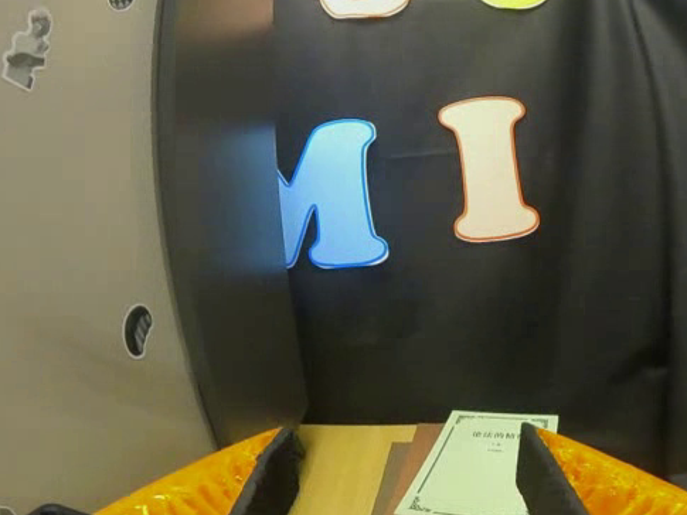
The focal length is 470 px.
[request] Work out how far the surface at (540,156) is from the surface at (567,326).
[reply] Around 395 millimetres.
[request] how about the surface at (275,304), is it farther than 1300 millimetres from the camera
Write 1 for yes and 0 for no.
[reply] 0
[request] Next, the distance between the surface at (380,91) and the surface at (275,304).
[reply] 526 millimetres or so.
